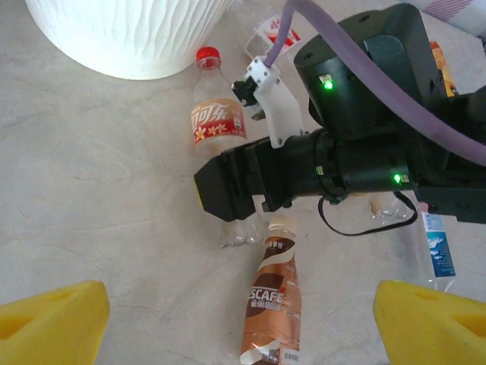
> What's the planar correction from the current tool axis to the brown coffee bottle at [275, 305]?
right by 1.4 inches / down by 6.7 inches
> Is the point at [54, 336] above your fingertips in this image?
no
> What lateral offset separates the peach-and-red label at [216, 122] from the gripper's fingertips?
left by 0.9 inches
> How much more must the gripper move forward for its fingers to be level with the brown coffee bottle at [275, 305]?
5.8 inches
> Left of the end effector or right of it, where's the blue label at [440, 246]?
right
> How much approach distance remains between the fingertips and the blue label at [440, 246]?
10.5 inches
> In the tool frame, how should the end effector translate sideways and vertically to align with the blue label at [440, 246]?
right by 11.2 inches / down by 7.5 inches
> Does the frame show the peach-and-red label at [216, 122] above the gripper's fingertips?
yes
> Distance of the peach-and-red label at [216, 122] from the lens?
12.7 inches
